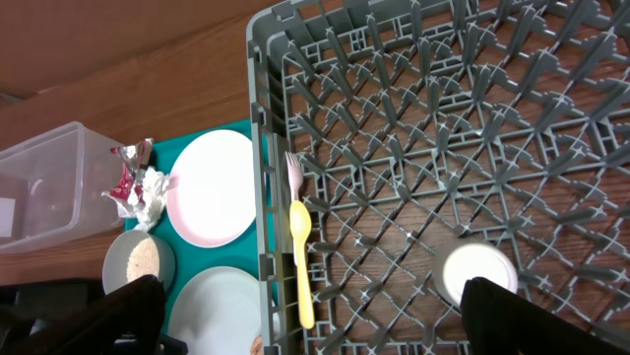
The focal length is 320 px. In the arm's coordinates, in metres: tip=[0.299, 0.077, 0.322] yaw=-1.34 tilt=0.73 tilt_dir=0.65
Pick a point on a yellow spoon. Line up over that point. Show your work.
Yellow spoon: pixel (298, 213)
Spot straight below the gripper: (400, 261)
Error right in the picture ≈ -0.118 m
Error up in the picture ≈ 0.057 m
Picture right, in the arm's axes = (cos(yaw), sin(yaw)) = (cos(-1.34), sin(-1.34)) = (0.229, -0.973)
Picture up, in the arm's axes = (-sin(yaw), cos(yaw)) = (0.973, 0.229)
Move = error right × picture right + error up × picture up = -0.118 × (0.229, -0.973) + 0.057 × (0.973, 0.229) = (0.028, 0.128) m
Target = tip + move = (0.299, 0.077) + (0.028, 0.128) = (0.327, 0.205) m
Length of the move = √(0.028² + 0.128²) = 0.131 m
Lined up before the move (within 0.02 m)? 0.131 ≥ 0.02, so no
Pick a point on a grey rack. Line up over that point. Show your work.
Grey rack: pixel (445, 104)
Spot straight below the gripper: (400, 261)
Error right in the picture ≈ 0.066 m
Error up in the picture ≈ 0.196 m
Picture right, in the arm's axes = (cos(yaw), sin(yaw)) = (cos(-1.34), sin(-1.34)) = (0.229, -0.973)
Picture up, in the arm's axes = (-sin(yaw), cos(yaw)) = (0.973, 0.229)
Move = error right × picture right + error up × picture up = 0.066 × (0.229, -0.973) + 0.196 × (0.973, 0.229) = (0.206, -0.019) m
Target = tip + move = (0.299, 0.077) + (0.206, -0.019) = (0.505, 0.058) m
Length of the move = √(0.206² + (-0.019)²) = 0.207 m
Lined up before the move (within 0.02 m)? 0.207 ≥ 0.02, so no
